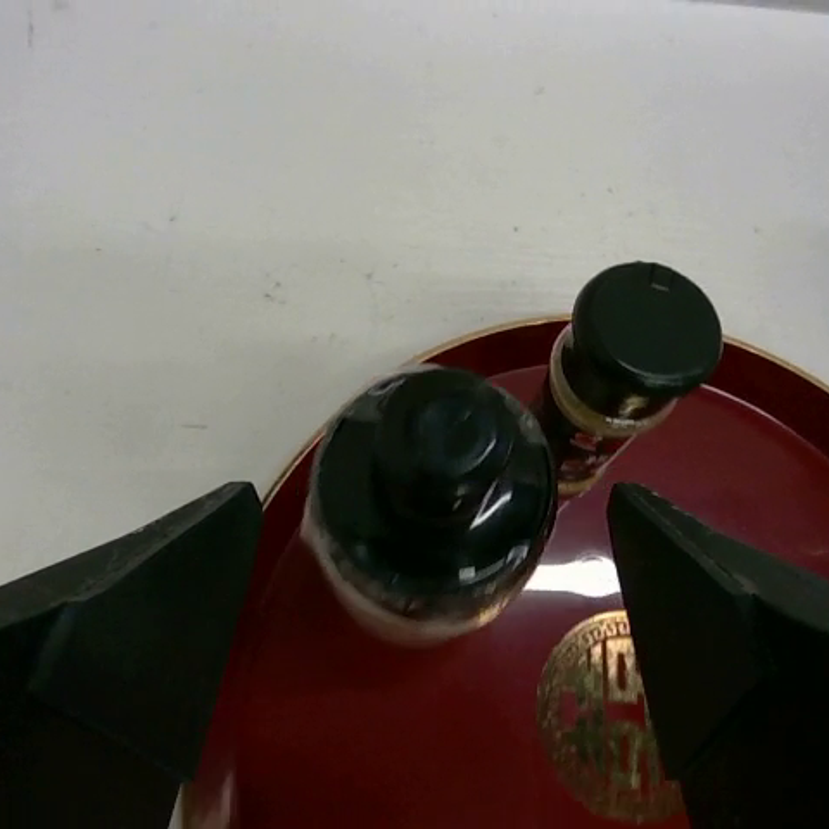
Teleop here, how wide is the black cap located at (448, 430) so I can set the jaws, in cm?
roughly 2.4 cm
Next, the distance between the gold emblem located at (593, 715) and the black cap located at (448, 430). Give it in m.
Approximately 0.169 m.
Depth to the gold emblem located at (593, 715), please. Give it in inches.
Close to 9.5 in.
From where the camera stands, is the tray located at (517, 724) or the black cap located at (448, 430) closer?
The black cap is the nearer one.
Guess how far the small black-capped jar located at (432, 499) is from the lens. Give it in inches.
It's about 5.0 in away.
